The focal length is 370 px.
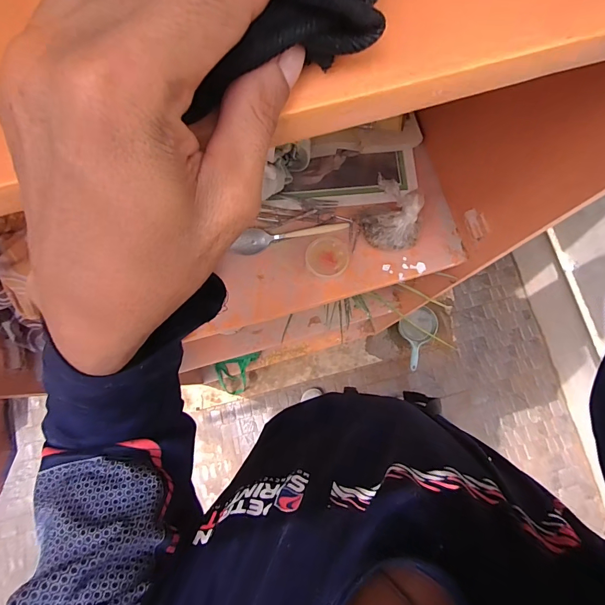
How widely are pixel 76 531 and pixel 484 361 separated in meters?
1.482

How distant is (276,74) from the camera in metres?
0.130

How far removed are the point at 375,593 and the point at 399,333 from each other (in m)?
1.298

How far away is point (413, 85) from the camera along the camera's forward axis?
0.495 feet

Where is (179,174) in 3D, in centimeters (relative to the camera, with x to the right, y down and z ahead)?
(-3.6, -3.8, 11.1)

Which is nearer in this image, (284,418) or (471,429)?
(284,418)

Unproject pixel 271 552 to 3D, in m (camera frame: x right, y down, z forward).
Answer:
(-0.019, 0.150, 0.224)

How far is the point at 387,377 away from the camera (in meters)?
1.443

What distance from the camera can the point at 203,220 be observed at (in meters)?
0.123

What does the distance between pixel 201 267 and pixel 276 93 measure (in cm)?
6.6

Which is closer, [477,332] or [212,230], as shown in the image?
[212,230]

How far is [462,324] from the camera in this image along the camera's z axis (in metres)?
1.481

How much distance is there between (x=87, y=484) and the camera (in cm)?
26.7

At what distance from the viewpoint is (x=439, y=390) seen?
142.6cm

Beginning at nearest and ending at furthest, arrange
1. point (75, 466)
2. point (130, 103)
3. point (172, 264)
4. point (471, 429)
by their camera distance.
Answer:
point (130, 103) < point (172, 264) < point (75, 466) < point (471, 429)

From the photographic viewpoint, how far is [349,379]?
55.59 inches

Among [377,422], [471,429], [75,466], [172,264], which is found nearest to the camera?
[172,264]

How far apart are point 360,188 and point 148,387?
44.6 centimetres

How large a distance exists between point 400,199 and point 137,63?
47.9 centimetres

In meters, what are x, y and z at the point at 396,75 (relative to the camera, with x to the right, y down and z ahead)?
(0.038, -0.091, 0.150)

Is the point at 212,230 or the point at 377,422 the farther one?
the point at 377,422

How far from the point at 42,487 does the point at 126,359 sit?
193 millimetres

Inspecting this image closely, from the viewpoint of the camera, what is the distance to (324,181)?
595 mm
